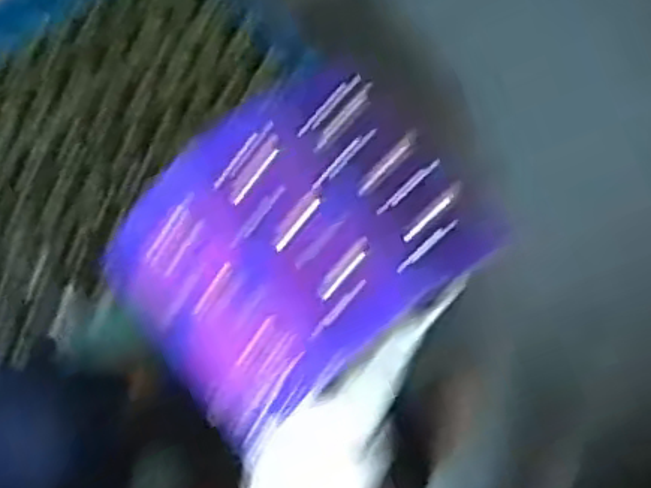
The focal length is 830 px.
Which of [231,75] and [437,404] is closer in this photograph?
[231,75]

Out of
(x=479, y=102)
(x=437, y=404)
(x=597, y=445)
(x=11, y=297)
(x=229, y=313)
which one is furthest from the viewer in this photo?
(x=479, y=102)

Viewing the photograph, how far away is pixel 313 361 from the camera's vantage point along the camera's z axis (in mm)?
395

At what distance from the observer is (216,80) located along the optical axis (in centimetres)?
117.4

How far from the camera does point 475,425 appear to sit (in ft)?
4.618

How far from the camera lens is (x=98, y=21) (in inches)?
46.02

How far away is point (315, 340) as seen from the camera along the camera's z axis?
0.392 metres

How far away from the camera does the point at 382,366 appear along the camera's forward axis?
45.5 centimetres

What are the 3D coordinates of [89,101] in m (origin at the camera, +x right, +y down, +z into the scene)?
(-0.330, -0.200, 1.181)

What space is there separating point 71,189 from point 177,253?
0.782 metres

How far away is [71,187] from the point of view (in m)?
1.158

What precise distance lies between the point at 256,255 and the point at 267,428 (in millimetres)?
83

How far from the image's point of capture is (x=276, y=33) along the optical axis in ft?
3.808

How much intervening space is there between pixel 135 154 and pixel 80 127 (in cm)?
8.3

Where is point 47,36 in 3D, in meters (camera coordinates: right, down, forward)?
(-0.381, -0.284, 1.161)

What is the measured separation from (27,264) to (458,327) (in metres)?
0.769

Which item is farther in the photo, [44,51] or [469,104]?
[469,104]

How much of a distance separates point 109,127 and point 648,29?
147.9 cm

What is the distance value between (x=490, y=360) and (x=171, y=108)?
0.747 meters

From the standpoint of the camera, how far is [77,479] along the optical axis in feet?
2.665

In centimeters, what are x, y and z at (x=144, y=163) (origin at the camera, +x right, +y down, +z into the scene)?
(-25.3, -11.2, 118.0)

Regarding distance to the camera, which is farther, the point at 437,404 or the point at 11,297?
the point at 437,404

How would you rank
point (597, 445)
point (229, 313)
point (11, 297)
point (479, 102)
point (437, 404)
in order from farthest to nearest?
1. point (479, 102)
2. point (597, 445)
3. point (437, 404)
4. point (11, 297)
5. point (229, 313)
